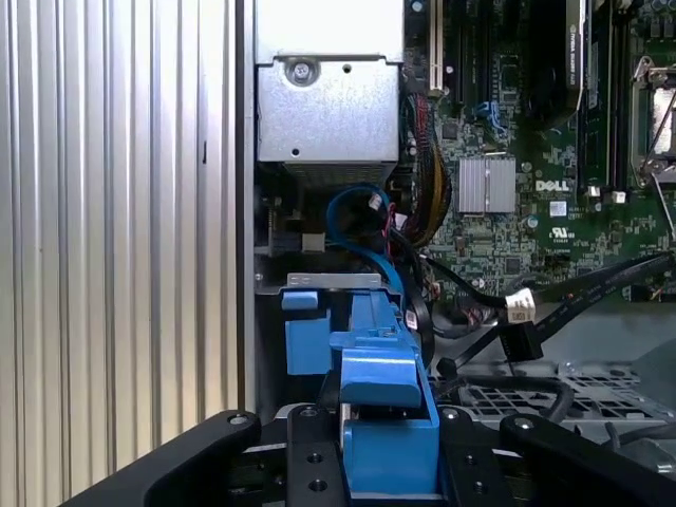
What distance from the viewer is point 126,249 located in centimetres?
35.3

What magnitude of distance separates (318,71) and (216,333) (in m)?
0.245

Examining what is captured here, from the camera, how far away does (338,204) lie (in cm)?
26.1

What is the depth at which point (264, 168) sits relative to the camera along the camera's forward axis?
7.81 inches

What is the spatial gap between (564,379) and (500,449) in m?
0.270

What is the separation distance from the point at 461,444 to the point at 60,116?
39.9cm

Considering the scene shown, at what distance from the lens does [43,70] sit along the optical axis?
0.348m

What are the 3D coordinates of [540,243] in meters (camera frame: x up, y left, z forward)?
(0.012, -0.159, 0.328)

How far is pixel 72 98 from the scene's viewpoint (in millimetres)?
349

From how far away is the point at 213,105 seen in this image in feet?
1.152

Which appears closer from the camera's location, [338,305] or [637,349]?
[338,305]

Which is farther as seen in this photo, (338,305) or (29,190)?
(29,190)

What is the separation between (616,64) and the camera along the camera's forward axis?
0.315 metres

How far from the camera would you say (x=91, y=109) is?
34.9 cm

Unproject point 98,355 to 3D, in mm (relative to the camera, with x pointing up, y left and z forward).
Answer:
(-83, 206, 355)

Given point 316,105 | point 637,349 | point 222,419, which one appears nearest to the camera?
point 222,419

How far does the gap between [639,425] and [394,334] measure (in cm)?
20.7

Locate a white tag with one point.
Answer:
(521,305)
